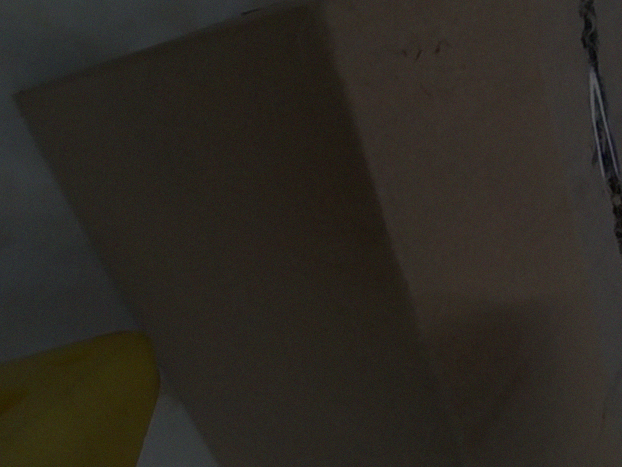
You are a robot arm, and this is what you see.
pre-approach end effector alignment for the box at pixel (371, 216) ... 0 cm to the left, 3 cm up
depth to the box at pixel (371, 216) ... 7 cm
